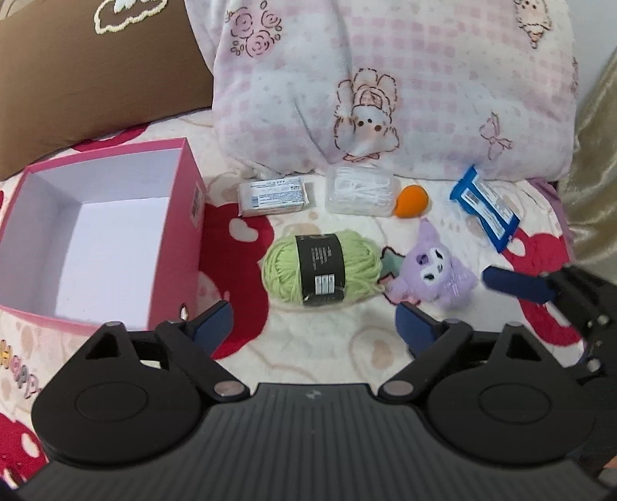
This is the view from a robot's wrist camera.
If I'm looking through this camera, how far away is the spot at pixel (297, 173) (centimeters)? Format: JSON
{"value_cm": 40.0}
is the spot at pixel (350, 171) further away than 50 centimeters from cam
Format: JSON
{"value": false}
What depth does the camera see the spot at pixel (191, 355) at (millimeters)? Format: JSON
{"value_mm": 73}
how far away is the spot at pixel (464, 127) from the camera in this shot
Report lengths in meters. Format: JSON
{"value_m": 0.350}
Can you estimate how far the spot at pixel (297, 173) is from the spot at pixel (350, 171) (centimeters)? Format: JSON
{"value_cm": 7.7}
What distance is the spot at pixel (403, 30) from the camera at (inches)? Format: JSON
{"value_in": 11.2}
